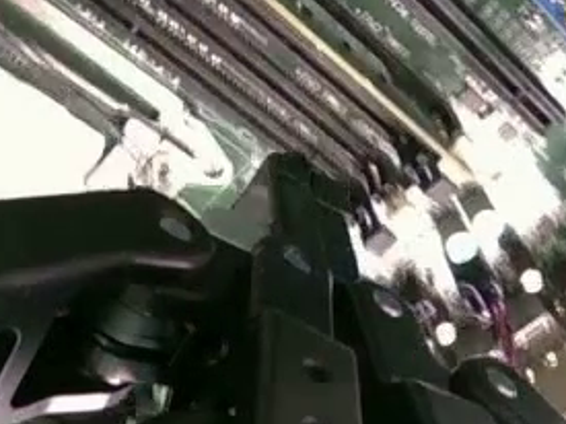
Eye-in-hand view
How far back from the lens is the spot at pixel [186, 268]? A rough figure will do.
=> approx. 0.11 meters
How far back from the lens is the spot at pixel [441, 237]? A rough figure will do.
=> approx. 0.23 meters
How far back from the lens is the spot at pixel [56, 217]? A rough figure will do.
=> approx. 0.10 meters
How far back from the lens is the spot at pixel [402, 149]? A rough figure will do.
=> approx. 0.21 meters
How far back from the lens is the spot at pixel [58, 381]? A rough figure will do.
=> approx. 0.10 meters
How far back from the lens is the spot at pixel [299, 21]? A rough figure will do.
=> approx. 0.19 meters
